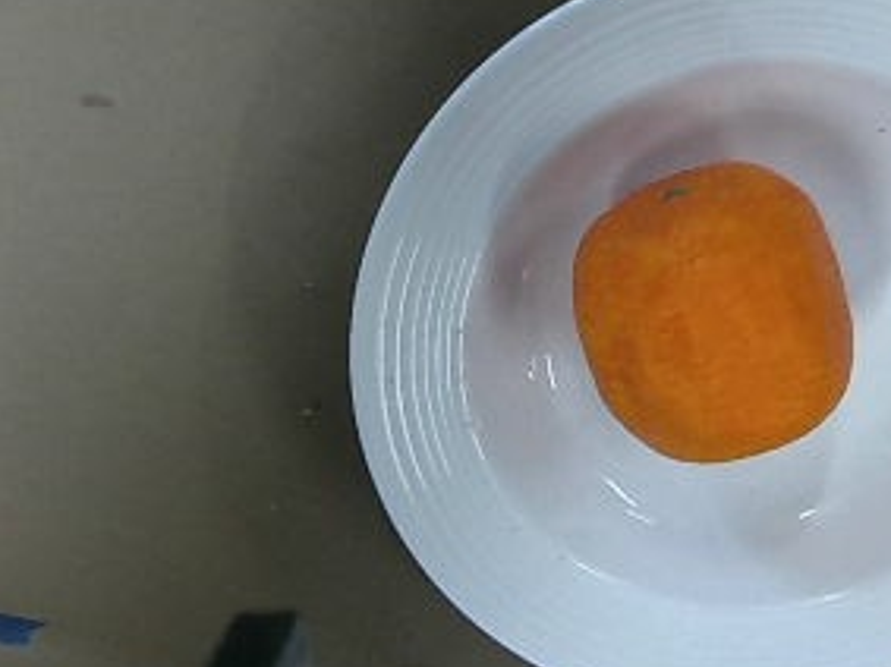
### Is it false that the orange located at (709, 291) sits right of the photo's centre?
no

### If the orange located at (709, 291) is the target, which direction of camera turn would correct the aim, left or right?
right

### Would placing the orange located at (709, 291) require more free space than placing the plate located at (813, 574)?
no

